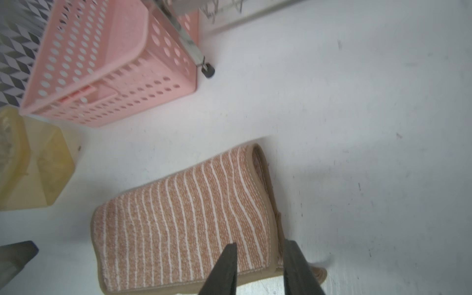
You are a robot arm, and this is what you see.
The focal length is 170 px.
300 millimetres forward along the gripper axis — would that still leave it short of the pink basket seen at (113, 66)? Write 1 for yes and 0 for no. 0
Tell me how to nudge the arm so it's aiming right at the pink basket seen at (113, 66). Left 132 millimetres and up 85 millimetres.
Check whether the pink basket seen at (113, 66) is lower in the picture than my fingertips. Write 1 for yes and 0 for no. 0.
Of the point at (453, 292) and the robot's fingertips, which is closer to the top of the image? The robot's fingertips.
